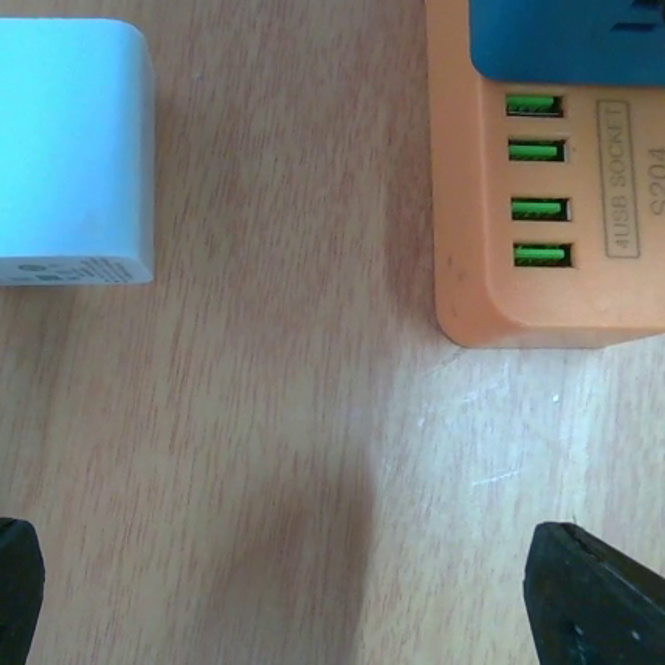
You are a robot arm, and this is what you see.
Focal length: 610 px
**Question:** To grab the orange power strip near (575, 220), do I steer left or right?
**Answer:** right

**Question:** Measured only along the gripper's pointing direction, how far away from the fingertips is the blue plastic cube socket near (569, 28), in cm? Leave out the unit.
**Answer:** 4.5

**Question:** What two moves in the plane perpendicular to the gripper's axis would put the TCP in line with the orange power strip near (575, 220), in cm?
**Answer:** 5.7 right and 4.1 up

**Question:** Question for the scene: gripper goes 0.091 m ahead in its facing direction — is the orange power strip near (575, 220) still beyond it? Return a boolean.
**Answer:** false

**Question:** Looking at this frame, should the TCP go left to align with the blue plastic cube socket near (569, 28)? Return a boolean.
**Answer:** false

